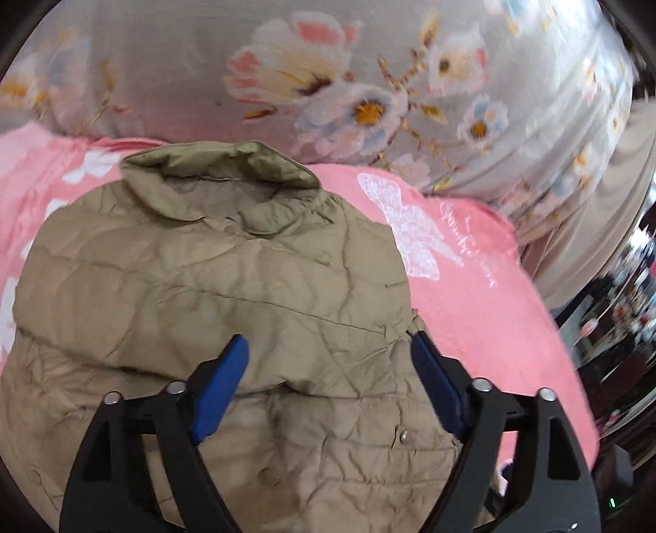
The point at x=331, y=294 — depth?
The distance between the lens and the point at x=331, y=294 is 25.7 centimeters.

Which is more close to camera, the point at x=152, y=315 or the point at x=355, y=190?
For the point at x=152, y=315 versus the point at x=355, y=190, closer to the camera is the point at x=152, y=315.

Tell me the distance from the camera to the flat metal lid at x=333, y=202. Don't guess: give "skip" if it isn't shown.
skip

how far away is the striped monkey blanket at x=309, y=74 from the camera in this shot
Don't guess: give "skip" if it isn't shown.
skip

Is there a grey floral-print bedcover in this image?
yes

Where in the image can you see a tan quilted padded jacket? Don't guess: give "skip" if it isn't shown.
x=213, y=287

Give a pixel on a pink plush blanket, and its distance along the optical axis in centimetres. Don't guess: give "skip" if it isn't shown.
x=492, y=308, 41.3 centimeters

